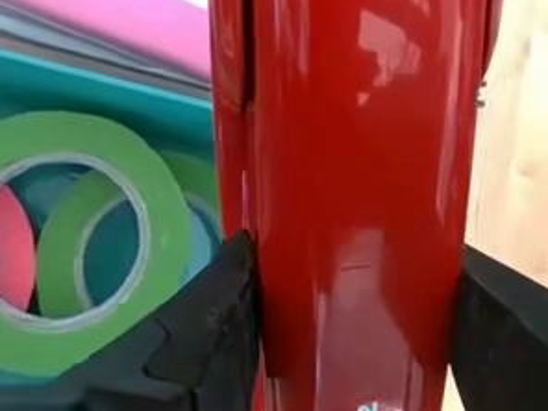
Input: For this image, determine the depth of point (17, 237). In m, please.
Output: 0.291 meters
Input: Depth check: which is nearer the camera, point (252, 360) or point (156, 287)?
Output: point (252, 360)
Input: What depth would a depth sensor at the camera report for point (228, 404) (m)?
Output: 0.077 meters
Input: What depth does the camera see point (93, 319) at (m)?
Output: 0.281 meters
